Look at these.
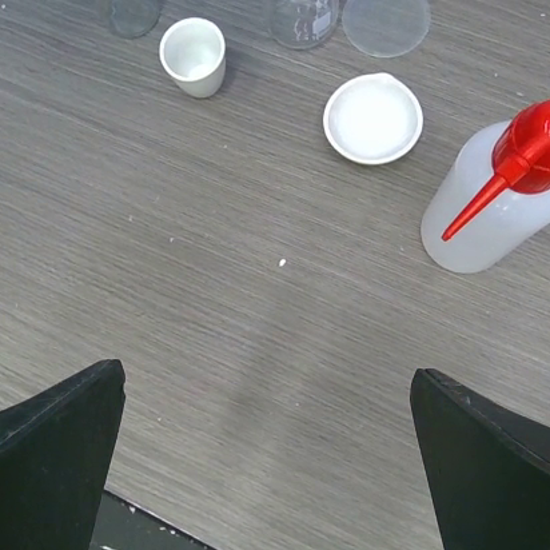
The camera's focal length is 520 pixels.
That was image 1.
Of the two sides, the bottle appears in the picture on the right.
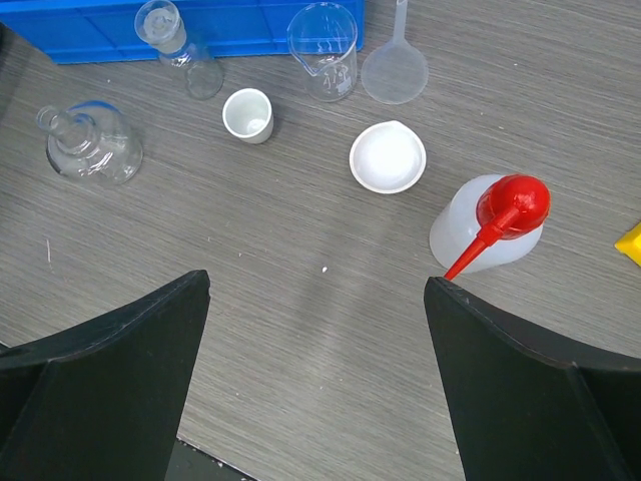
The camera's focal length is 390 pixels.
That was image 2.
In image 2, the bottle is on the right.
